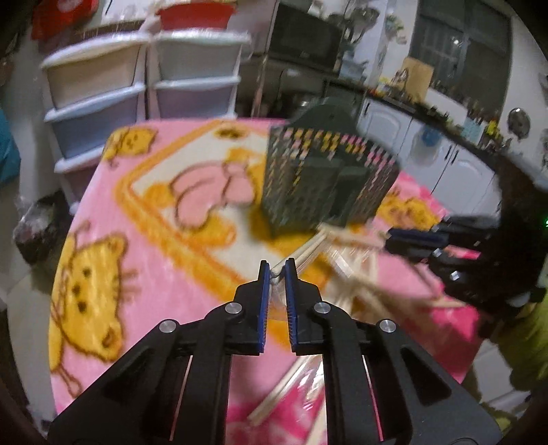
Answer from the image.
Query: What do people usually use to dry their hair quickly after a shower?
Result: A hair dryer
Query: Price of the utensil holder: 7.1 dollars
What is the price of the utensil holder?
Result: 7.1 dollars
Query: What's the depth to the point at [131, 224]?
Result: It's 24 cm away.
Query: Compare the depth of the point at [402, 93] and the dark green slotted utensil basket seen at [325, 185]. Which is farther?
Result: The more distant is the point at [402, 93].
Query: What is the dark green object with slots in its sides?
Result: A utensil basket
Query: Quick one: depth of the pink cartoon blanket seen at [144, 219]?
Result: 25 cm.
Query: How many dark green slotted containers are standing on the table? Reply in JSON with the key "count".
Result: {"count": 1}
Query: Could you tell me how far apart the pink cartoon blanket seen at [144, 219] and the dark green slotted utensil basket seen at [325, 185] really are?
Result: They're about 24 cm apart.
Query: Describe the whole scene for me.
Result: A table covered with a pink and yellow cartoon-patterned cloth holds a dark green slotted basket and some pale, flat utensil-like pieces. Black gripper parts reach in from the bottom, and another dark gripper is on the right. Stacked plastic tubs and a kitchen counter with white cabinets are in the background.
